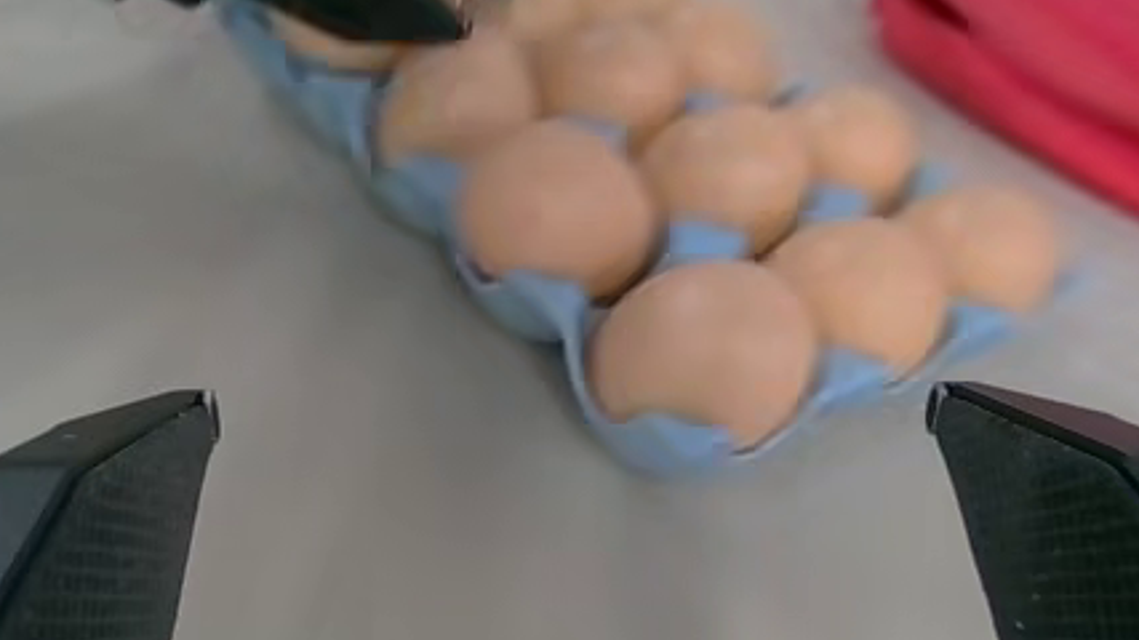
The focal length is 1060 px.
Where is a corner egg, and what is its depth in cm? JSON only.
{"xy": [710, 340], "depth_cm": 21.5}
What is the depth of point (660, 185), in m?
0.262
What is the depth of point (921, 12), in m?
0.452
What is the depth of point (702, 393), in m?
0.216
